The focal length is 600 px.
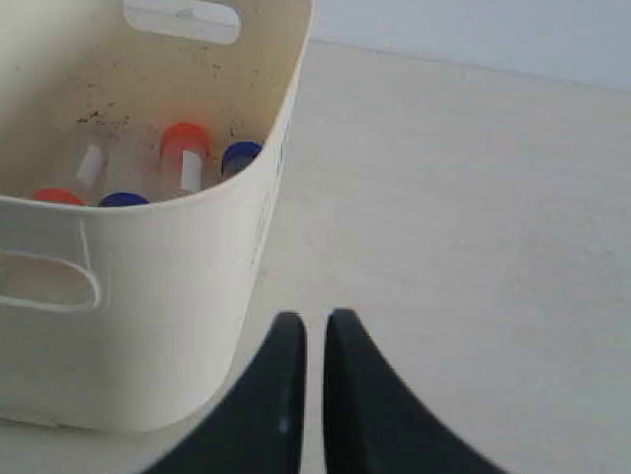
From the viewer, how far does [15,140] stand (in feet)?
1.187

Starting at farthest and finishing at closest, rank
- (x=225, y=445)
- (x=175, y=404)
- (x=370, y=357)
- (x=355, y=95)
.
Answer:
(x=355, y=95)
(x=175, y=404)
(x=370, y=357)
(x=225, y=445)

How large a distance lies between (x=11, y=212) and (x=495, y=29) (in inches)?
22.34

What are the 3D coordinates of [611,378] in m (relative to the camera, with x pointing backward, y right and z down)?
(-0.341, 0.165, 0.079)

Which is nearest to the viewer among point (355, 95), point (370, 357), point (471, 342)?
point (370, 357)

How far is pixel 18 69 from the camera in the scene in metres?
0.351

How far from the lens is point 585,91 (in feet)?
2.112

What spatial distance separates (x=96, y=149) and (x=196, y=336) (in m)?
0.222

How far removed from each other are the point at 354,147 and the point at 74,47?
22.2 cm

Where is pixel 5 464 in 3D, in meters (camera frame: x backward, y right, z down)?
(-0.262, -0.131, 0.095)

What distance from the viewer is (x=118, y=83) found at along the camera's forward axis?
0.417 meters

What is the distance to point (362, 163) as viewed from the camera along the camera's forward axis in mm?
475

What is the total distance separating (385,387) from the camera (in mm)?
89

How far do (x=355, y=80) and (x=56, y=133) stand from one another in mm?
294

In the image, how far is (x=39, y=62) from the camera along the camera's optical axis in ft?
1.212

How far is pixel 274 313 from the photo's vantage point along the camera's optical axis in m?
0.343

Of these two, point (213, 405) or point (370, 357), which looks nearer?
point (370, 357)

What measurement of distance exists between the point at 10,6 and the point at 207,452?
34.3 cm

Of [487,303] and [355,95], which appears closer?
[487,303]

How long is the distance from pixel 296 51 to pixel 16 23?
0.536ft

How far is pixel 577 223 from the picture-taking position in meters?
0.454

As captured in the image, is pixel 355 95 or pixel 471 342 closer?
pixel 471 342

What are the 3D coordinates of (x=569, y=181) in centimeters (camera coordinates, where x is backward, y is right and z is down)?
(-49.8, 21.2, -4.7)
